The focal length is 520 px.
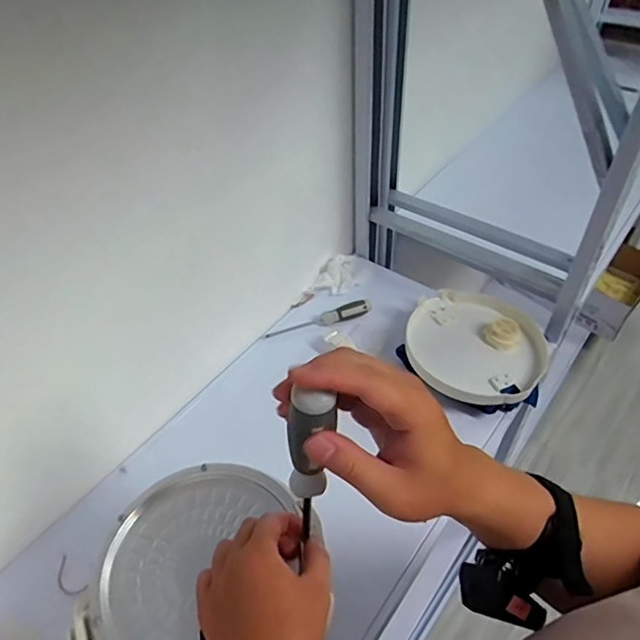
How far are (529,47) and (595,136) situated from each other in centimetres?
15.0

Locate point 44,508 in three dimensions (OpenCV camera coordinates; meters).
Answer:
(-0.365, 0.250, 0.681)

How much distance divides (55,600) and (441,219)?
0.826 metres

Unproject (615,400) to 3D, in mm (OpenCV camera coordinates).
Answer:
(1155, 313, 2015)

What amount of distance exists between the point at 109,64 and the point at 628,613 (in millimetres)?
877

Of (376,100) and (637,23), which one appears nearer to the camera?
(376,100)

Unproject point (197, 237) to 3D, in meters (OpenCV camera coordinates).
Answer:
(-0.207, -0.140, 0.872)

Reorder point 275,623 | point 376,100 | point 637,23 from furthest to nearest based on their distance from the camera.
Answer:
point 637,23 > point 376,100 > point 275,623

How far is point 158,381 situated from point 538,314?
653 mm

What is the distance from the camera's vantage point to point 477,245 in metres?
0.908

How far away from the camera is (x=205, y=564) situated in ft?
1.502

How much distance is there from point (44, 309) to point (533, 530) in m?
0.679

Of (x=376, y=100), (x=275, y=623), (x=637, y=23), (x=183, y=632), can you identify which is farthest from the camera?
(x=637, y=23)

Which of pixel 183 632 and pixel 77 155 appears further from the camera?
pixel 77 155

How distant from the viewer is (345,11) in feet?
2.412

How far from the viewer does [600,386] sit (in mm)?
1994

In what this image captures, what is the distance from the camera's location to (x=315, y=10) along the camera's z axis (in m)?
0.723

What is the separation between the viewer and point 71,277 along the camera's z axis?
765 millimetres

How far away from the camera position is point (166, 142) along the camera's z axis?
81.9 cm

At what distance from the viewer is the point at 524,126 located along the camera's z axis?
80.6 centimetres

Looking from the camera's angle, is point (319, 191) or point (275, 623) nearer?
point (275, 623)

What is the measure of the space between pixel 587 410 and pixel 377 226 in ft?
4.889

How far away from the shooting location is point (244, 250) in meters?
0.909
